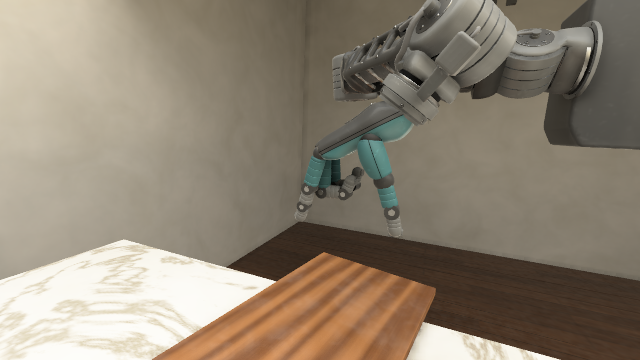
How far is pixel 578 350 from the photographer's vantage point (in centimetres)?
174.7

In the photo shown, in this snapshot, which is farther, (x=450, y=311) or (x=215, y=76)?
(x=215, y=76)

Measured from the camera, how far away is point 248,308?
1.698ft

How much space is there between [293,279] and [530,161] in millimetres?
3221

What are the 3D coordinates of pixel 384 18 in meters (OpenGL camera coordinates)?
(0.755, 1.890, -3.214)

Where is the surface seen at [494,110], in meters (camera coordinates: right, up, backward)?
(1.863, 0.742, -2.932)

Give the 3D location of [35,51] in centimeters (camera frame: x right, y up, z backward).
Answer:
(-128.6, 58.1, -124.1)

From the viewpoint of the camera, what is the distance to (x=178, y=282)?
626mm

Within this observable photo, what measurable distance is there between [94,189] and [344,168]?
105.10 inches

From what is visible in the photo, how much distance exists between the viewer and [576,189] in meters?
2.765

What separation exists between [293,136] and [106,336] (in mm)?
3247

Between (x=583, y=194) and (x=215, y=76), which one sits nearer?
(x=215, y=76)

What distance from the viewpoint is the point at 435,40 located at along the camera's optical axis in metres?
0.242

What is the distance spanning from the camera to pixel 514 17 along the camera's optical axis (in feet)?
9.042

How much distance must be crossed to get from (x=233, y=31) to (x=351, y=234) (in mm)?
2611

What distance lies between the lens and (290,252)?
2.985m

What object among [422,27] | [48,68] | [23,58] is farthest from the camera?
[48,68]

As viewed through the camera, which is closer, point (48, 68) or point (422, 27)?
point (422, 27)

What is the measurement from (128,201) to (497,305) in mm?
2780

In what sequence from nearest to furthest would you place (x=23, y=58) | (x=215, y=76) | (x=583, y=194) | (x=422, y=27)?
(x=422, y=27)
(x=23, y=58)
(x=215, y=76)
(x=583, y=194)

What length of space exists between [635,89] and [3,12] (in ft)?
6.669

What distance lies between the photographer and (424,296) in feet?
1.903

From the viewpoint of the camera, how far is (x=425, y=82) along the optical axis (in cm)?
24.1
